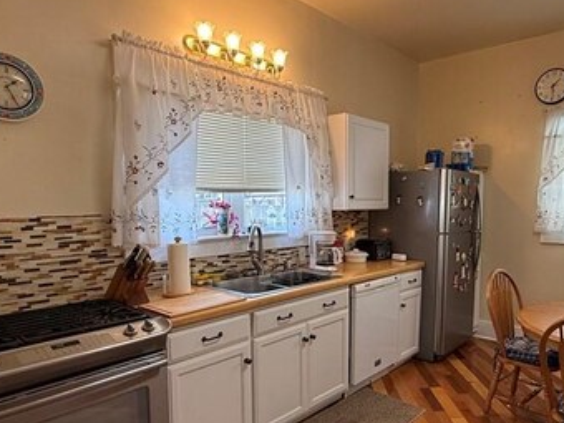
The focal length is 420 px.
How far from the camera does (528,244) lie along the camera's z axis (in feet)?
11.8

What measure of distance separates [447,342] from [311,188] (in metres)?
1.79

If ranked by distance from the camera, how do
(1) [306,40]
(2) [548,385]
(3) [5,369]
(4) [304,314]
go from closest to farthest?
(3) [5,369], (2) [548,385], (4) [304,314], (1) [306,40]

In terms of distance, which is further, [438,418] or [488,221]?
[488,221]

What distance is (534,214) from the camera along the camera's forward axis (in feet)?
11.6

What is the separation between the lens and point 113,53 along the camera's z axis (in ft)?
7.68

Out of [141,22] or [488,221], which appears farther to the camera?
[488,221]

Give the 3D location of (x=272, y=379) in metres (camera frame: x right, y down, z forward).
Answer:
(-0.03, 0.95, 2.31)

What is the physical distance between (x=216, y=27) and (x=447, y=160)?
252 centimetres

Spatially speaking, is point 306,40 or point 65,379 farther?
point 306,40

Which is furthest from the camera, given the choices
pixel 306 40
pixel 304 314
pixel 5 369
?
pixel 306 40

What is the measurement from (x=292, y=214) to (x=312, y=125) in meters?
0.69

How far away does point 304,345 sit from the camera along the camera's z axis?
246cm

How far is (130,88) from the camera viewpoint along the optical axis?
2.34 m

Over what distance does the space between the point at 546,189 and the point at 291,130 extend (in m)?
2.35

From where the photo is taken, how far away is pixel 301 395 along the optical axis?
2458 mm

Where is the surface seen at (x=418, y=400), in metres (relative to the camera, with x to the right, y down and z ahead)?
(0.98, 1.33, 2.71)

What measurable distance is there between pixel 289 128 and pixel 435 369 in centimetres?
225

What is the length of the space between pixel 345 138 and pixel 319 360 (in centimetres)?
168

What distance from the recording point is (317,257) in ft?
10.4

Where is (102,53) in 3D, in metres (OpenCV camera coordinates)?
(-0.85, -0.77, 2.34)

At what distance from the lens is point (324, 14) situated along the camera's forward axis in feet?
11.3

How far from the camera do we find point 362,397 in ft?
9.22
